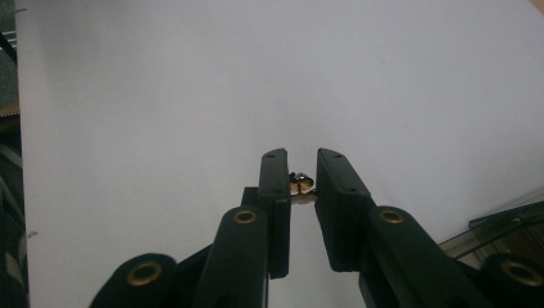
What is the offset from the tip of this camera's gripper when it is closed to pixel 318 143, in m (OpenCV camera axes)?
(0.027, -0.015, 0.101)

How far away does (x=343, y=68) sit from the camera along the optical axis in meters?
0.246

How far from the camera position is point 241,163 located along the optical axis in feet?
0.655

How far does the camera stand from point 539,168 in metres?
0.222

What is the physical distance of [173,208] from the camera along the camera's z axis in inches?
7.16

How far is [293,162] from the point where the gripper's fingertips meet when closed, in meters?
0.092

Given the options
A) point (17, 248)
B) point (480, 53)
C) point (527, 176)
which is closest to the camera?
point (17, 248)

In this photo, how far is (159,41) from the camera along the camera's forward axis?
0.783 feet

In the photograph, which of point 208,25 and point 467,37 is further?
point 467,37

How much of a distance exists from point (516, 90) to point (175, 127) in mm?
303

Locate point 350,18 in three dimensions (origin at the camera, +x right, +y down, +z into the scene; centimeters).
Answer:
(7.8, -13.4, 27.5)

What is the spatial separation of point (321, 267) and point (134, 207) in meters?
0.126

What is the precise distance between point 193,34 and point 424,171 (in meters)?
0.223

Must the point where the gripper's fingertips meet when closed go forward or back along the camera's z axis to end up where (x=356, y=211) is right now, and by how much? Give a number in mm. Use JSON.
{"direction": "back", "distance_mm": 40}

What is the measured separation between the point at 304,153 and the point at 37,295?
0.182m

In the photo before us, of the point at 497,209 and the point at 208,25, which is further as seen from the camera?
the point at 208,25

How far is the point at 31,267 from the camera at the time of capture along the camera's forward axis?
0.524 feet

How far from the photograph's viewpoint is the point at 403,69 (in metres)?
0.253

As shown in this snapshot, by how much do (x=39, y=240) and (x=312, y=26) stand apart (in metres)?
0.268

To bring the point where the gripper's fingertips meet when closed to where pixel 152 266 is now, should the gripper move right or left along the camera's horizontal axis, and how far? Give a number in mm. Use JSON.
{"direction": "left", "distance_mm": 33}

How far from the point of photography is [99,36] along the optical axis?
23.5 cm

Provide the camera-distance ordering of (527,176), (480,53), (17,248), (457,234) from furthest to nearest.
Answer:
(480,53) > (527,176) > (457,234) > (17,248)

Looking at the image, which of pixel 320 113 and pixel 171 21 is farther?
pixel 171 21

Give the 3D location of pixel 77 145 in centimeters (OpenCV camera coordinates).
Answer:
(-13.5, -0.6, 19.3)

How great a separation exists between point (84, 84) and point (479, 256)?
30.8cm

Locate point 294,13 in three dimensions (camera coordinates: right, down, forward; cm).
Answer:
(2.2, -13.6, 27.0)

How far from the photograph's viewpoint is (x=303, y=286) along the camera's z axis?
170 millimetres
